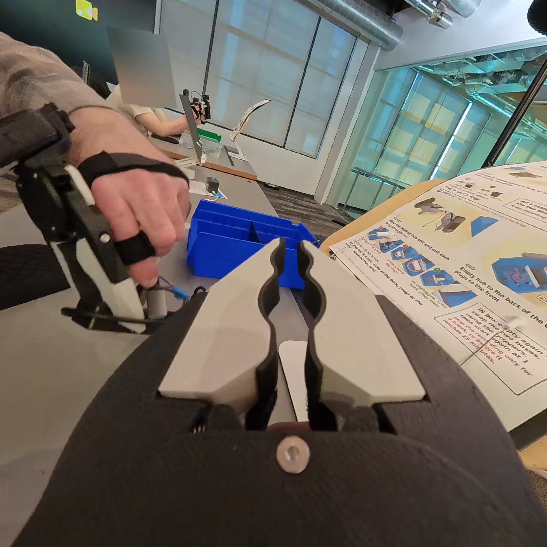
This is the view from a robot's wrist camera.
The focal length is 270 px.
Input: Which has the lower depth value, the blue bin at 234,243 or the spot at pixel 52,209?
Output: The spot at pixel 52,209.
Input: how far away is the spot at pixel 395,317 from the camera in this shot
Report lengths in inches. Round it. Don't use digits.
Output: Three inches.
Input: With the spot at pixel 39,192 as zero, what's the depth of the spot at pixel 197,187? Report lengths in inches. Round it. Don't use digits.
Output: Forty-five inches.
Input: What's the distance to the spot at pixel 285,462 from the camera position? Report lengths in inches. Round it. Don't use digits.
Output: Two inches.
Input: I'm wondering how far the spot at pixel 31,149 is from the spot at pixel 368,89. Report lengths in inches. Round it. Don't use digits.
Output: Two hundred twenty-five inches.
Input: From the camera's point of view, is the spot at pixel 368,89 or the spot at pixel 31,149 farther away?
Output: The spot at pixel 368,89.
Input: Estimate the distance that separates the blue bin at 234,243 and the spot at pixel 197,187. Report lengths in inches. Round it. Don't use digits.
Output: Thirty-eight inches.
